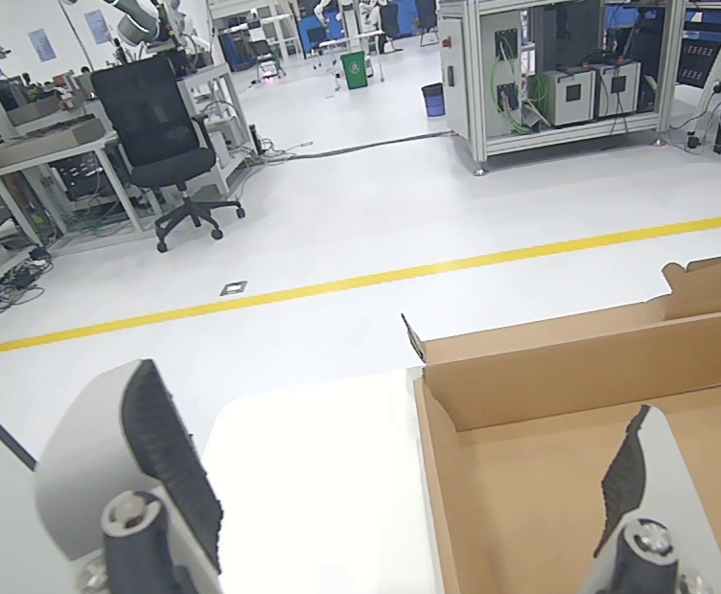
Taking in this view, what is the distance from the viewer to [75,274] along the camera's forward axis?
3.074m

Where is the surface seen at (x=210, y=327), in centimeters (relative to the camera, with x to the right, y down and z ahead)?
(-67.0, 13.7, 210.5)

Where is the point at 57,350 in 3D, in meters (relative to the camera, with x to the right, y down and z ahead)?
(-1.454, 0.251, 2.239)

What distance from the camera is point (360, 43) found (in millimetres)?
6567

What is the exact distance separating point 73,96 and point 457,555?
426.3 cm

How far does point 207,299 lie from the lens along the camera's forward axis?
2.351 metres

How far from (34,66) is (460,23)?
3445 millimetres

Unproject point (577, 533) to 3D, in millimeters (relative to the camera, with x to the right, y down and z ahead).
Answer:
(148, 158, 278)

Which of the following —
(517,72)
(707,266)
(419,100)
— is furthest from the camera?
(419,100)

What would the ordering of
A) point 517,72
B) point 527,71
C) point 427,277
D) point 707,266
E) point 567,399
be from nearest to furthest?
point 567,399
point 707,266
point 427,277
point 517,72
point 527,71

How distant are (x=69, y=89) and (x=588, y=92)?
12.312 ft

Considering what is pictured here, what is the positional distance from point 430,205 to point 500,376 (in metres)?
2.448

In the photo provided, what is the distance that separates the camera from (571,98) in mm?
2850

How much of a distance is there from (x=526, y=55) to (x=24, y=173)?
3.556 m

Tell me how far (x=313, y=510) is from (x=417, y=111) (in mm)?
4603

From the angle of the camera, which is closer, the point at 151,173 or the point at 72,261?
the point at 151,173

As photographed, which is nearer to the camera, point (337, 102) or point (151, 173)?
point (151, 173)

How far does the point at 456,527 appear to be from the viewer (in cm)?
24.7

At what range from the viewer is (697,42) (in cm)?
276.2

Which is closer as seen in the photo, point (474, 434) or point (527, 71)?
point (474, 434)

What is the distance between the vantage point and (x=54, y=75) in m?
4.053

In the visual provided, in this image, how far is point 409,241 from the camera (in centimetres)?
239.9

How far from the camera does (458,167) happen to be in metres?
3.189
